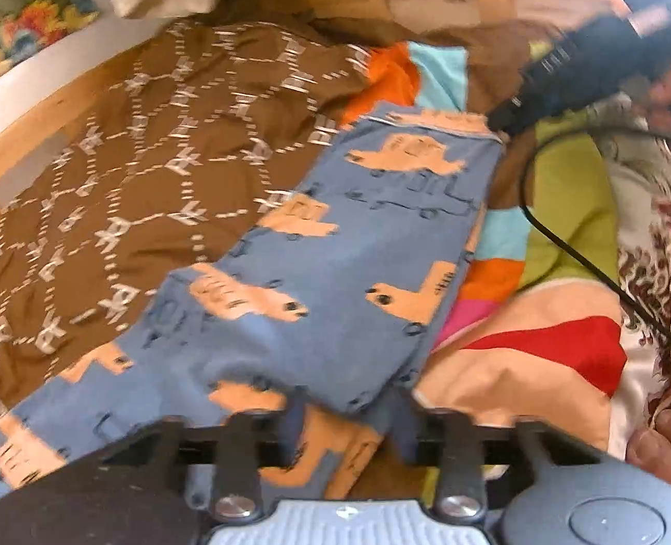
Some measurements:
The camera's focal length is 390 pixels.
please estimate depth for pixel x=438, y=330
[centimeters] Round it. 20 cm.
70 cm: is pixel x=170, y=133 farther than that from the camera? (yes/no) No.
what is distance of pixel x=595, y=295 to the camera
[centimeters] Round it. 19 cm.
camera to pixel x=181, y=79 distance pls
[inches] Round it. 17 in.
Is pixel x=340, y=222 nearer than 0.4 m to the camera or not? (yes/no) Yes.
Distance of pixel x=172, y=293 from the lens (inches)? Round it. 10 in.
